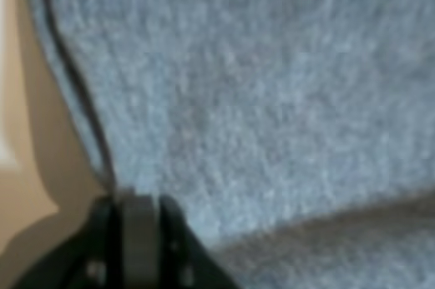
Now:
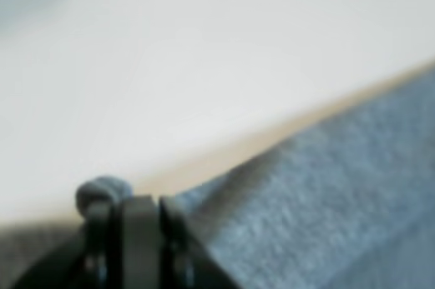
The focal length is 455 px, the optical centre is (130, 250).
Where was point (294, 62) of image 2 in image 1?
out of view
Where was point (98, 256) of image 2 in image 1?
on the gripper
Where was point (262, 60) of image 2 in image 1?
out of view
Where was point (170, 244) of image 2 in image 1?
on the gripper
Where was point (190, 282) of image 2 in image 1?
on the gripper
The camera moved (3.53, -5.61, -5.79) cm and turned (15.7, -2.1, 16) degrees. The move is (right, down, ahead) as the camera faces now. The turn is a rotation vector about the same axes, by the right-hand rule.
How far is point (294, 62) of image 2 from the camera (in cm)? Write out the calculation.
Same point in image 1: out of view, so can't triangulate
Depth by eye: about 21.3 cm
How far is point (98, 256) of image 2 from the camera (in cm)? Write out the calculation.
Same point in image 1: it moves with the camera, so can't triangulate
Depth by eye: about 9.9 cm
